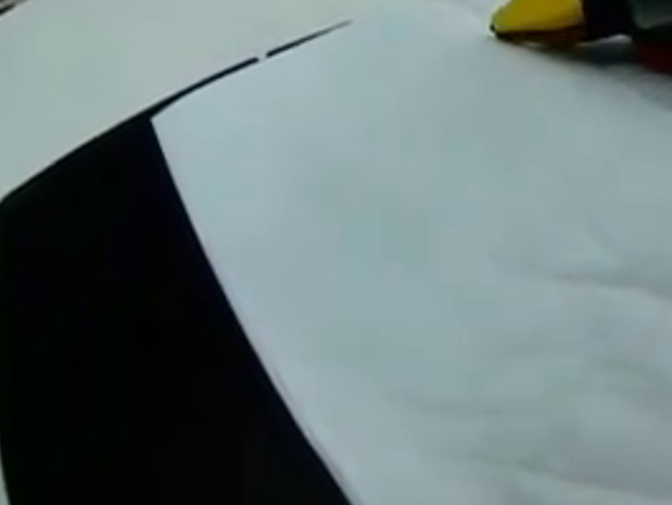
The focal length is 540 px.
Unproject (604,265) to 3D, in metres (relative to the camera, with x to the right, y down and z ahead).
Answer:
(0.085, 0.004, 0.154)

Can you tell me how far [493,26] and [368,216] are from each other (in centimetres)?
13.0

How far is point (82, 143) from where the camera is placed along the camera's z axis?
0.965 feet

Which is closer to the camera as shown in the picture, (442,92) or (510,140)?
(510,140)

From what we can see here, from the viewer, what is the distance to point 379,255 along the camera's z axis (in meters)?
0.181

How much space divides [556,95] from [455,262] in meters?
0.108

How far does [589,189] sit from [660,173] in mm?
32

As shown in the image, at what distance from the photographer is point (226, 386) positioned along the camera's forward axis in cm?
16.1

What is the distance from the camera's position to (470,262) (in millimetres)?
169

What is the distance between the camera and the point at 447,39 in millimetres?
274

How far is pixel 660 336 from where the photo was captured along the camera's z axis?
0.437 ft

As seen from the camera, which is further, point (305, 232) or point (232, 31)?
point (232, 31)

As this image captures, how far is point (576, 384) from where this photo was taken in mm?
132

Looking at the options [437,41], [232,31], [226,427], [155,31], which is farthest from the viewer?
[155,31]

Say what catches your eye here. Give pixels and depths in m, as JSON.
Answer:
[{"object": "black cover", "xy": [120, 437], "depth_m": 0.157}]

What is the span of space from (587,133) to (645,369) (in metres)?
0.111

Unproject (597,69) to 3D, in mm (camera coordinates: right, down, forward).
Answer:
(123, -93, 231)

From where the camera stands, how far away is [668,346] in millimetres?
130
